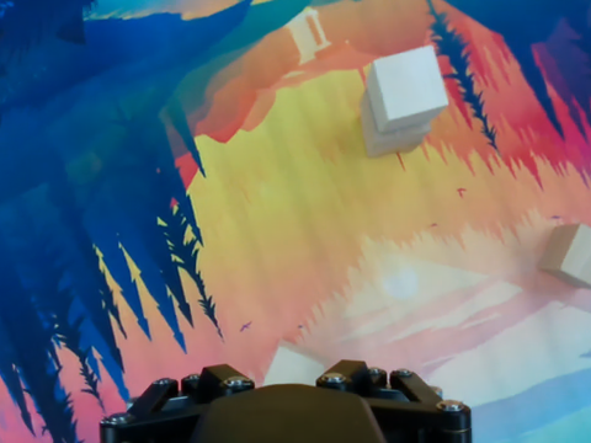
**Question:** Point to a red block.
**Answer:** I don't see any red block in this image.

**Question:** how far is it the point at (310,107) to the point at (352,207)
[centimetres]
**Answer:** Somewhere around 7.0cm.

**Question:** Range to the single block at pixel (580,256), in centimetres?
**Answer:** The camera is 32.7cm from the single block at pixel (580,256).

